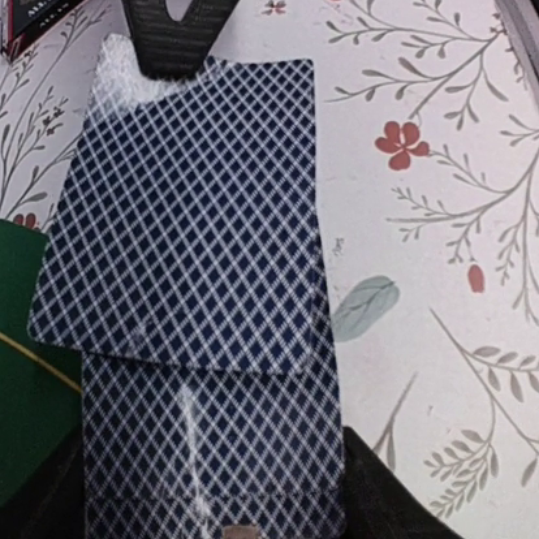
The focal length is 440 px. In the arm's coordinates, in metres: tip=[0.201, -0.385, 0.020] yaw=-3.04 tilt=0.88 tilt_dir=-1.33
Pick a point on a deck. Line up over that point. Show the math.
Deck: at (216, 478)
Where the gripper would land: (214, 448)
Offset right in the picture ≈ 0.004 m
Offset up in the picture ≈ -0.004 m
Picture right, in the arm's axes = (cos(yaw), sin(yaw)) = (cos(-3.04), sin(-3.04)) = (-0.995, -0.101)
Picture up, in the arm's axes = (-sin(yaw), cos(yaw)) = (0.101, -0.995)
Move = offset right * picture right + offset up * picture up = 0.004 * (-0.995, -0.101) + (-0.004) * (0.101, -0.995) = (-0.004, 0.004) m
Goal = tip + move = (0.201, -0.385) + (-0.004, 0.004) = (0.197, -0.381) m
Distance to move = sqrt((-0.004)^2 + 0.004^2) = 0.006 m
Lined up before the move (within 0.02 m)? 0.006 < 0.02, so yes
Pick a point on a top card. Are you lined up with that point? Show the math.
Top card: at (192, 216)
Where the gripper would land: (214, 448)
Offset right in the picture ≈ -0.001 m
Offset up in the picture ≈ 0.049 m
Picture right, in the arm's axes = (cos(yaw), sin(yaw)) = (cos(-3.04), sin(-3.04)) = (-0.995, -0.101)
Picture up, in the arm's axes = (-sin(yaw), cos(yaw)) = (0.101, -0.995)
Move = offset right * picture right + offset up * picture up = -0.001 * (-0.995, -0.101) + 0.049 * (0.101, -0.995) = (0.006, -0.049) m
Goal = tip + move = (0.201, -0.385) + (0.006, -0.049) = (0.207, -0.434) m
Distance to move = sqrt(0.006^2 + (-0.049)^2) = 0.049 m
Lined up (within 0.02 m)? 0.049 >= 0.02, so no
